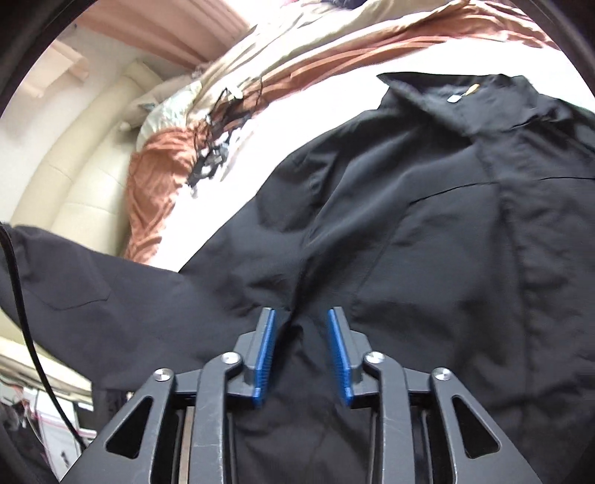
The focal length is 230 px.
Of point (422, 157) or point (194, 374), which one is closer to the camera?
point (194, 374)

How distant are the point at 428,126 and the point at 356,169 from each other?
0.098 metres

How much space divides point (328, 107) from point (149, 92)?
1067mm

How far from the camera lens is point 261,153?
385mm

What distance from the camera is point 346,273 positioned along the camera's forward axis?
0.182 metres

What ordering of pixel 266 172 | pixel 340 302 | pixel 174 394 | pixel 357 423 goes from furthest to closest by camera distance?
pixel 266 172, pixel 340 302, pixel 357 423, pixel 174 394

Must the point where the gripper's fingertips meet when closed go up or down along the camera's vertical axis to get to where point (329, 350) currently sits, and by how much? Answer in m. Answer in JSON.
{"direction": "down", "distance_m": 0.034}

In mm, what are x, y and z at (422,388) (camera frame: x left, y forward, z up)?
(-42, 61, -45)

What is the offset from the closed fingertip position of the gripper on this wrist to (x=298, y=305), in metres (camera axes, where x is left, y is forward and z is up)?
(0.003, 0.065, -0.005)

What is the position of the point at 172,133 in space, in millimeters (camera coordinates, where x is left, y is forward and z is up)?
(440, 614, 426)

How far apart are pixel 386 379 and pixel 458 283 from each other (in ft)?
0.349

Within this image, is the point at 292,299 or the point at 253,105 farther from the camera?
the point at 253,105

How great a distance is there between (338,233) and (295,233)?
0.170 ft

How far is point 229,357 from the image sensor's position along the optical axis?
0.253 feet

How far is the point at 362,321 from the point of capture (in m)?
0.160

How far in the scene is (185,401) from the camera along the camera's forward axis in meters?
0.062

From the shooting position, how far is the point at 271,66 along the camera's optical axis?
47.8 cm

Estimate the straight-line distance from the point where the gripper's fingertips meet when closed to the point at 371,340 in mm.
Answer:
58

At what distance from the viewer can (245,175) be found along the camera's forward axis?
38.5cm

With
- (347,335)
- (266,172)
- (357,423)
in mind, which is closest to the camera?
(347,335)

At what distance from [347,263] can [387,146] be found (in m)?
0.139

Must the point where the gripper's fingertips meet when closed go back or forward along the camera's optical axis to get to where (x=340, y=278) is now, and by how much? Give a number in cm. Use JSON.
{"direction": "forward", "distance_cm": 5.4}

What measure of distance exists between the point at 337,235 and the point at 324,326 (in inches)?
3.06

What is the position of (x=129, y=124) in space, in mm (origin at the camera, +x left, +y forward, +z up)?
(823, 731, 641)

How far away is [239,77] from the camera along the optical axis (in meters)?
0.599

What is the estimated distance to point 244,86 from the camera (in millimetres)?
533

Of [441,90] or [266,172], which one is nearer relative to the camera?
[441,90]
